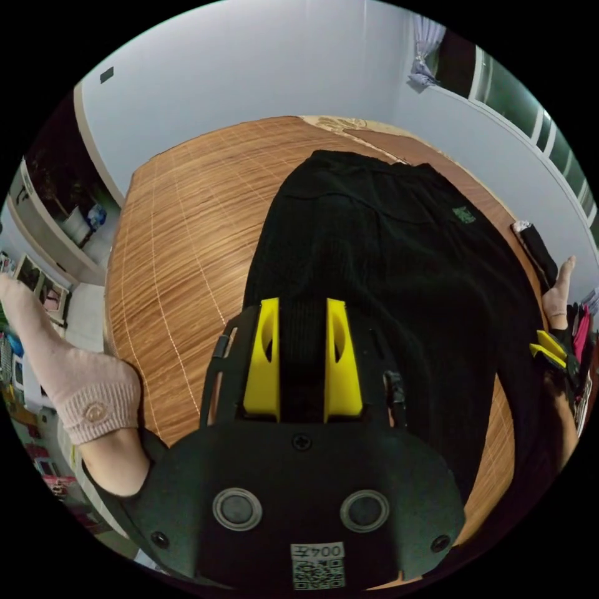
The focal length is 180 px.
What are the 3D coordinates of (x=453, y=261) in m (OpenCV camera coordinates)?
(0.278, -0.081, 0.243)

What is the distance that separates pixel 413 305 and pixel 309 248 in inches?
6.31

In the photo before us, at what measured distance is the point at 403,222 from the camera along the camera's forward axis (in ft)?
0.889

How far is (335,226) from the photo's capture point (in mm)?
239

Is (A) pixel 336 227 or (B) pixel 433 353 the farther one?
(A) pixel 336 227

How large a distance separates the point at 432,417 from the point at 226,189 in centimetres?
54.0

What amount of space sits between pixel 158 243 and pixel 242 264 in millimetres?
201

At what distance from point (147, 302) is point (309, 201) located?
310mm

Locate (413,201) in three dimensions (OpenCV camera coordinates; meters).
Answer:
(0.248, -0.230, 0.302)

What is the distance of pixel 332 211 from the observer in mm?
251

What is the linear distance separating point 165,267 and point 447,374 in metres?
0.449

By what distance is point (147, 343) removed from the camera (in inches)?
7.44

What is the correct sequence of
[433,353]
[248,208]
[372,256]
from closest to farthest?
[433,353] → [372,256] → [248,208]

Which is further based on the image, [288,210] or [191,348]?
[288,210]

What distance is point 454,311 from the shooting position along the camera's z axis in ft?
0.670

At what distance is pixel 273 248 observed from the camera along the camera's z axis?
231 mm

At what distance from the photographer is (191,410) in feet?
0.538

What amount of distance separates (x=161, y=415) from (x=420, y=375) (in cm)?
32.4

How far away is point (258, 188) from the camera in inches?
12.90

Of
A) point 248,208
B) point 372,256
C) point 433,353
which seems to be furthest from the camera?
point 248,208

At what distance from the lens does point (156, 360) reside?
182mm

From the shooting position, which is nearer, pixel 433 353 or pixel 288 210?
pixel 433 353

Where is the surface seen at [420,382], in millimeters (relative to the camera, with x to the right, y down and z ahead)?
(140, 90, 166)
